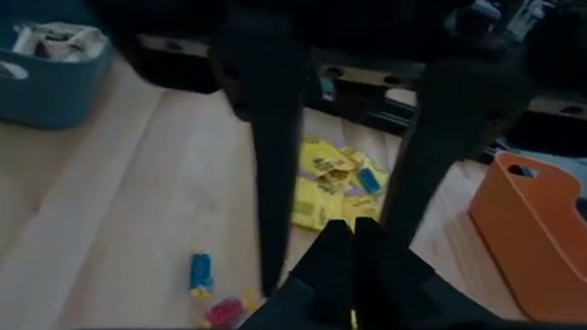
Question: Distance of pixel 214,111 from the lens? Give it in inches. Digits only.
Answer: 19.8

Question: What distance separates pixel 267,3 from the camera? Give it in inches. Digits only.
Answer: 5.4

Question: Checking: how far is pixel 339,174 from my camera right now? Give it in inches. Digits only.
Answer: 18.8

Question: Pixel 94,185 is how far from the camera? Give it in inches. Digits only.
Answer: 14.1

